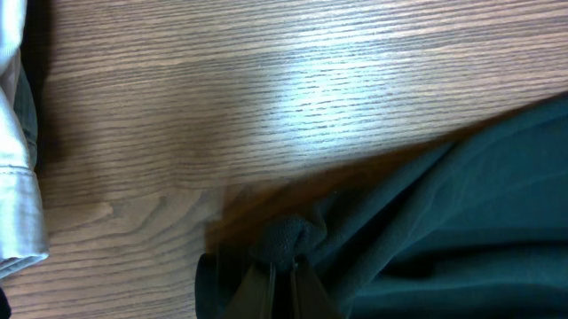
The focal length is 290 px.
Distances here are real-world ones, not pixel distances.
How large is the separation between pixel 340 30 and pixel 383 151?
0.091 metres

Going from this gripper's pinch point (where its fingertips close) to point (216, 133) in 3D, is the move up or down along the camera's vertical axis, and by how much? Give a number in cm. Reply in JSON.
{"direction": "up", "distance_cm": 5.3}

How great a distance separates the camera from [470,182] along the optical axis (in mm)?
215

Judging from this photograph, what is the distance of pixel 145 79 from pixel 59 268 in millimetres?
155

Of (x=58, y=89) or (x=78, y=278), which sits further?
(x=78, y=278)

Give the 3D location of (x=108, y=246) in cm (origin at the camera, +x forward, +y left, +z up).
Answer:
(21.2, 13.0, -6.4)

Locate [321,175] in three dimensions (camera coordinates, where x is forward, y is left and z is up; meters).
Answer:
(0.213, -0.027, -0.011)

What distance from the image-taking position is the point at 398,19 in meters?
0.199

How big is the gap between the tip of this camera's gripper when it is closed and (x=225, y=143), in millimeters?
126

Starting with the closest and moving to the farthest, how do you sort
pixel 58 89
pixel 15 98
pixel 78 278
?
pixel 15 98 < pixel 58 89 < pixel 78 278

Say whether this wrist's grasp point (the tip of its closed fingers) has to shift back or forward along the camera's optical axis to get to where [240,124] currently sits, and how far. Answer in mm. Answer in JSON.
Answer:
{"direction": "forward", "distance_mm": 109}

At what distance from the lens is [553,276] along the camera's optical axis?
0.753 feet

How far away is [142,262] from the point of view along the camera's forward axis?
215mm

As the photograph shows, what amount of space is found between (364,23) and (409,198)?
0.128 meters

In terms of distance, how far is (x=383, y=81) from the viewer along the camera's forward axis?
0.205 m

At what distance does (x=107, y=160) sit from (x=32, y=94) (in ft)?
0.211

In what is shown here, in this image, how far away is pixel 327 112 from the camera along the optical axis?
8.11 inches

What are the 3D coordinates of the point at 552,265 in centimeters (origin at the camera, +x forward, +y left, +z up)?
(22.8, -21.4, -8.4)

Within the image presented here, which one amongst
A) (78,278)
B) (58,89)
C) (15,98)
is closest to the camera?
(15,98)

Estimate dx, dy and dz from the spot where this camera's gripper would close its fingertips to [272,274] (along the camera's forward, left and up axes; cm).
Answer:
(-2.2, 0.2, 0.5)

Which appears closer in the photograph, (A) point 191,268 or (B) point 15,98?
(B) point 15,98

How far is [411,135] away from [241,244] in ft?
0.492

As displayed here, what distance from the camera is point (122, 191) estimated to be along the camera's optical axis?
0.206 m

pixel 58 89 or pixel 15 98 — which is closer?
pixel 15 98

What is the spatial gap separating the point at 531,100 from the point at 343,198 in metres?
0.158

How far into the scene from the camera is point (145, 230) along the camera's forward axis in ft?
0.694

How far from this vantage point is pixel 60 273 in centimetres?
21.3
